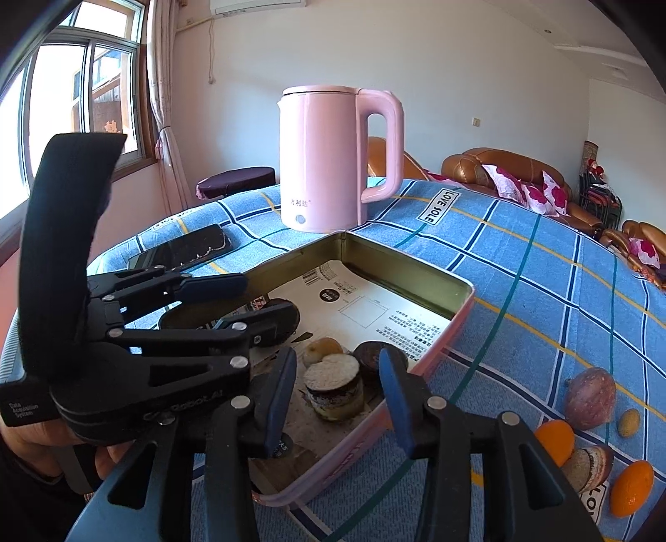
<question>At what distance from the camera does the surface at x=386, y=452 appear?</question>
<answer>12.7 cm, roughly.</answer>
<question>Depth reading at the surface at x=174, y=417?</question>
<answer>I'd estimate 6.1 cm.</answer>
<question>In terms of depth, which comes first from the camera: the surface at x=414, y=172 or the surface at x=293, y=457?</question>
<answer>The nearer one is the surface at x=293, y=457.</answer>
